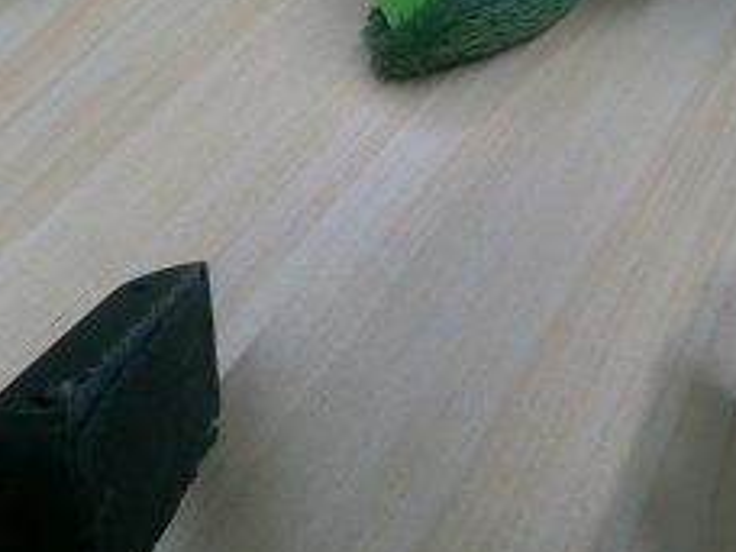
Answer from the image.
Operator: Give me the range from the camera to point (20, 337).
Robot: 11.3 cm
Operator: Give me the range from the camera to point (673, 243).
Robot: 11.3 cm
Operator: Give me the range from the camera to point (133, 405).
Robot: 7.2 cm
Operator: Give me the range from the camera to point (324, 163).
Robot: 12.5 cm
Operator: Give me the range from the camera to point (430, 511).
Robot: 9.7 cm
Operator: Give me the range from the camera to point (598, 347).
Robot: 10.5 cm
